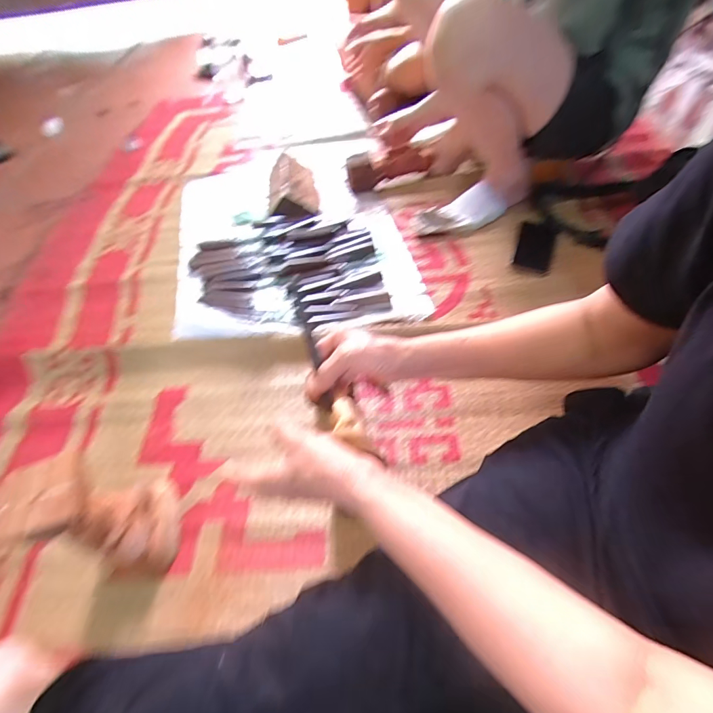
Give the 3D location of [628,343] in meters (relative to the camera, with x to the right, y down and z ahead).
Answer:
(0.244, -0.012, 0.338)

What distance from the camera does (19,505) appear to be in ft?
1.244

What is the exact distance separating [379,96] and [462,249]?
0.597m

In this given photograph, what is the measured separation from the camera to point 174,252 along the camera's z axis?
0.857 meters

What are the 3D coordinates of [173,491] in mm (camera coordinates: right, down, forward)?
(-263, 193, 543)

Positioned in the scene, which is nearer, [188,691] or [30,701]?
[188,691]

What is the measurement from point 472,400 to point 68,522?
20.61 inches

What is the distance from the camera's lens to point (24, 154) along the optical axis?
1.146m

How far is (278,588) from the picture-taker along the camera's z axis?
0.463 m

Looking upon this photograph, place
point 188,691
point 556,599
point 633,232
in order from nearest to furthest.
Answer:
point 556,599
point 633,232
point 188,691

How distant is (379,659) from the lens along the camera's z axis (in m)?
0.264

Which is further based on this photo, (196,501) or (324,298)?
(324,298)

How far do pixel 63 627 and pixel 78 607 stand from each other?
22 millimetres

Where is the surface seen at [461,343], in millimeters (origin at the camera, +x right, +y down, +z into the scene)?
(113, -14, 409)

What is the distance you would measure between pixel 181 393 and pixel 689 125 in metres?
1.268

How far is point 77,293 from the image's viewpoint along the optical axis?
0.788m

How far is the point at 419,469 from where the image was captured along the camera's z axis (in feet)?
1.770

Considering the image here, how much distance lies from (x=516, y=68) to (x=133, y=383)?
0.782 meters

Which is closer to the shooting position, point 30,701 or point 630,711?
point 630,711

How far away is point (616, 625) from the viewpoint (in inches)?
9.09

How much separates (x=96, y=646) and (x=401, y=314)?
2.019 feet

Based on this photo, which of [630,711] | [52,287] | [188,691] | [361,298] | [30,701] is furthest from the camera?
[52,287]

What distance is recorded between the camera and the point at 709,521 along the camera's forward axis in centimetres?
21.4
